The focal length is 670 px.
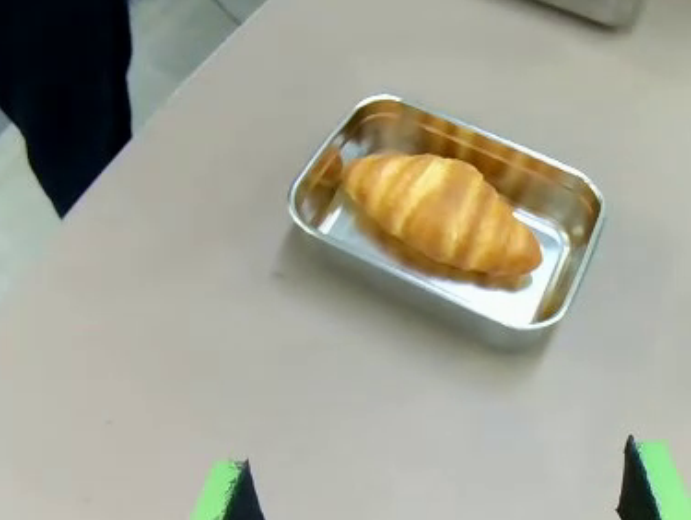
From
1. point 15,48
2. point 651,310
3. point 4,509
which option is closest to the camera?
point 4,509

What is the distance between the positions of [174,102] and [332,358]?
260 millimetres

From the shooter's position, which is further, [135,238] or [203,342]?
[135,238]

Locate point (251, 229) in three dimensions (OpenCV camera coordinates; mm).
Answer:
(-66, -21, 465)

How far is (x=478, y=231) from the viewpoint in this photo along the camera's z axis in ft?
1.390

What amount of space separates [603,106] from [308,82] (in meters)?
0.248

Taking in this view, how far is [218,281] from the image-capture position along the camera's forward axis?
0.444 metres

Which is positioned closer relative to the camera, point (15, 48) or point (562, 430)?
point (562, 430)

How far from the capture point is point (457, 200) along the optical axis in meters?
0.425

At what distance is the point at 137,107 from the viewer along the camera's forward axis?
171.5 cm

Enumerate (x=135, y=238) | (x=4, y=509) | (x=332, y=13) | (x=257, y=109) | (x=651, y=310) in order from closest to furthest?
(x=4, y=509), (x=651, y=310), (x=135, y=238), (x=257, y=109), (x=332, y=13)

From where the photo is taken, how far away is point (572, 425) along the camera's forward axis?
38.9 centimetres

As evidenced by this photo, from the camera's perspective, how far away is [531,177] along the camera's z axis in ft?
1.433

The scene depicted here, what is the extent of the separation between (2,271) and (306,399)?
54.36 inches

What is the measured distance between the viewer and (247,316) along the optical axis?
0.431 meters

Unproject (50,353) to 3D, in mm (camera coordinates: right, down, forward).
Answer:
(-200, 61, 419)

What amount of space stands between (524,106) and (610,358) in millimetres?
225

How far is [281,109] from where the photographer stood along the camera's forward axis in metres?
0.524

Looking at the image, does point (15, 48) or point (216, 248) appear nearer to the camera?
point (216, 248)

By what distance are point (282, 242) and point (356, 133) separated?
0.300 feet

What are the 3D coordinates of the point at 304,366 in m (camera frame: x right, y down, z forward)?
(-0.026, 0.066, 0.413)

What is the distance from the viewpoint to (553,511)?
362 millimetres

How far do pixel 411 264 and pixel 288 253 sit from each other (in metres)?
0.084
